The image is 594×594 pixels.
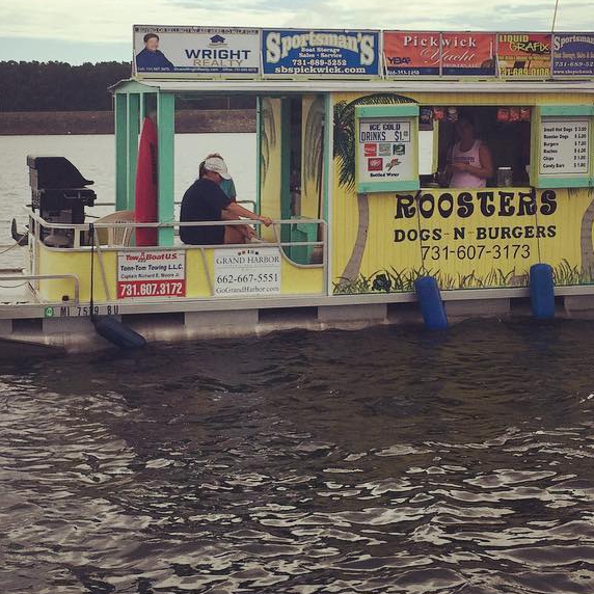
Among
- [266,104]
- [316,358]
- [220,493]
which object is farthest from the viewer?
[266,104]

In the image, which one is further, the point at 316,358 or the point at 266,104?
the point at 266,104

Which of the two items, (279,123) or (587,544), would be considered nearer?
(587,544)

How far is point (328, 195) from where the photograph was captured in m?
14.7

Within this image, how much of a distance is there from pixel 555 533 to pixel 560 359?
232 inches

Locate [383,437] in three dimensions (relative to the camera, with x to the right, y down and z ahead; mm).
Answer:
(871, 1411, 11235)

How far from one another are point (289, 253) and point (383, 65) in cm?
297

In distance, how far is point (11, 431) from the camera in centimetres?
1129

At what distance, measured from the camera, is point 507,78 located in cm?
1570

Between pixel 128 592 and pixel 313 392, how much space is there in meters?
5.37

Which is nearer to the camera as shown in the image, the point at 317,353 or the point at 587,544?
the point at 587,544

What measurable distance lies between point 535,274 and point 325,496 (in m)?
7.10

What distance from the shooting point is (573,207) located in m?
15.8

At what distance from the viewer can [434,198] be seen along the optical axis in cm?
1513

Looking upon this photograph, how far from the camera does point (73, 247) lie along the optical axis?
13816 mm

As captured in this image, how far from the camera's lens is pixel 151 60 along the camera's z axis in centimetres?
1413

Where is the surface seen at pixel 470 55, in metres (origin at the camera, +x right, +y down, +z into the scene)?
(2.47, -3.42, 15.44)

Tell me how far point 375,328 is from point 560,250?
9.76 ft

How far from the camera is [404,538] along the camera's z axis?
866 centimetres

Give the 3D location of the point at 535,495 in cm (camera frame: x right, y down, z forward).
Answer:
(203, 169, 960)

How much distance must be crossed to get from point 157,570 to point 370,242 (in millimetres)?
7708

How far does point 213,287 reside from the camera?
47.5 feet

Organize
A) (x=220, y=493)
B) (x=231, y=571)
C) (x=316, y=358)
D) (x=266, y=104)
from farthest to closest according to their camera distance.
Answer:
(x=266, y=104) > (x=316, y=358) > (x=220, y=493) > (x=231, y=571)
